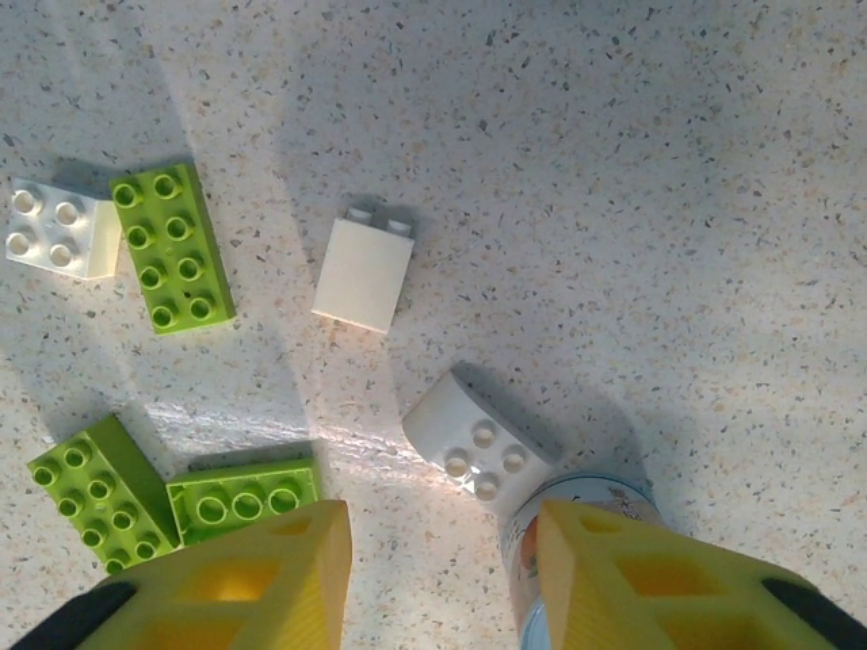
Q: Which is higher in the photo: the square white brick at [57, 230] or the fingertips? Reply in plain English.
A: The square white brick at [57, 230] is higher in the photo.
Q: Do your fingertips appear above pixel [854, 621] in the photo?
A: Yes.
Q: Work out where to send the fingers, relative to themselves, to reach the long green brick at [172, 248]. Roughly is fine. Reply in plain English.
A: The end effector reaches the long green brick at [172, 248] with its fingertips after moving 0.11 meters to the left, 0.01 meters up and 0.13 meters forward.
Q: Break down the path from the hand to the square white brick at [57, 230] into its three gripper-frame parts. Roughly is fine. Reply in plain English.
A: Expressed in the hand's own frame, the displacement to the square white brick at [57, 230] is 0.14 meters to the left, 0.02 meters up and 0.13 meters forward.
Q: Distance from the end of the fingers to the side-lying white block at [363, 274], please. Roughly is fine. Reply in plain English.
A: Measured from the fingertips, the side-lying white block at [363, 274] is 0.13 meters away.
